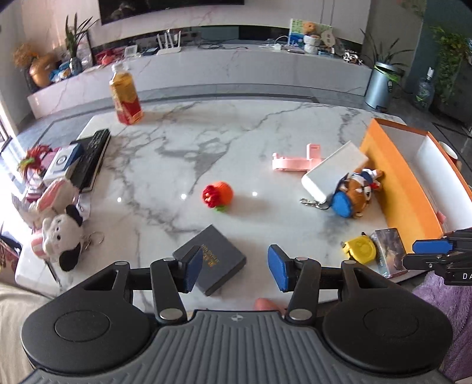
Operator: In a Cartesian frame with y pointing up over the image, would subtracting the y of the white plush dog from the y of the drink bottle seen at column 125, row 97 give a positive or negative number?
Robot: positive
Operator: Looking from the camera, should the label 'the remote is on the right of the knitted orange fruit seen at column 218, row 195' be rejected?
Robot: yes
Operator: If the centre marker had to be moved to sit on the white plush dog, should the marker go right or left?
Robot: left
Operator: Judging sizes from this photo as if everything were the same distance away, would you overestimate or underestimate the size of the remote relative to the white plush dog?
Robot: underestimate
Operator: If this photo were flipped vertically, top to bottom, would the knitted orange fruit seen at column 218, row 195 be on the left or right side of the remote?
Robot: right
